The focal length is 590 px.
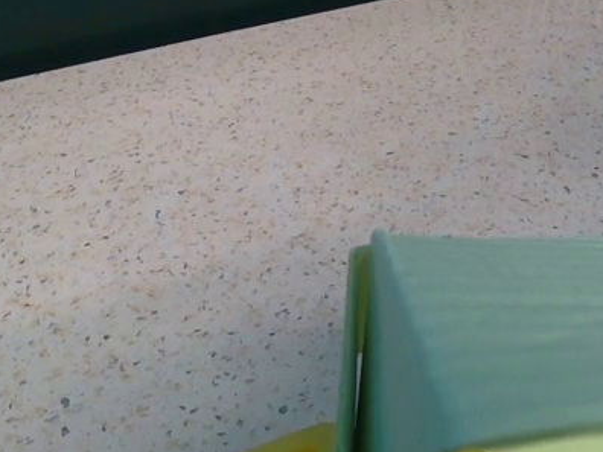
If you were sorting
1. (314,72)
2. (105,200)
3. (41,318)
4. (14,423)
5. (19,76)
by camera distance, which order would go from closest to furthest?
1. (14,423)
2. (41,318)
3. (105,200)
4. (314,72)
5. (19,76)

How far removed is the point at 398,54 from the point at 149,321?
25.3 centimetres

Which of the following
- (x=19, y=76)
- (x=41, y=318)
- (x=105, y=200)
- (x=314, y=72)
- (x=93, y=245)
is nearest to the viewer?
(x=41, y=318)

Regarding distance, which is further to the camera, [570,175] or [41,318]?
[570,175]

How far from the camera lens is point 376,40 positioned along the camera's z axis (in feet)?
1.366

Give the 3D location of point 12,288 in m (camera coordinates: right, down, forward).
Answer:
(-0.125, 0.027, 0.266)

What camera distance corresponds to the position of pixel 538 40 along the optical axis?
40.4 centimetres

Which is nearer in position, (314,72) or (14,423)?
(14,423)

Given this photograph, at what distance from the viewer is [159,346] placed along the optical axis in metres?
0.237

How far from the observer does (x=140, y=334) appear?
24.2 centimetres

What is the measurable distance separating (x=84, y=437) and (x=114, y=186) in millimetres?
141

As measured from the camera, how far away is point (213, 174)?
0.316 metres

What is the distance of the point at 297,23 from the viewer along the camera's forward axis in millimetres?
444

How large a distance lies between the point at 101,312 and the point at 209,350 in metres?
0.052

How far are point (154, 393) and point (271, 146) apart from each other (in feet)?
0.511

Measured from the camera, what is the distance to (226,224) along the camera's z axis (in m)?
0.286

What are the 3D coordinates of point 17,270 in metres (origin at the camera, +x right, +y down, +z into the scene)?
(-0.126, 0.020, 0.274)

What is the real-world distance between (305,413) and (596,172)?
7.75 inches

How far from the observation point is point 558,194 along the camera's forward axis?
285 mm

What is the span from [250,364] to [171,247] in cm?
7.7

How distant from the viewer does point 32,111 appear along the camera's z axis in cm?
37.4

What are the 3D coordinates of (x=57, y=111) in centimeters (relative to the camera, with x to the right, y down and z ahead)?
(-14.8, -6.9, 37.3)

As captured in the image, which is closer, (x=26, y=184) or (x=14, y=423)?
(x=14, y=423)
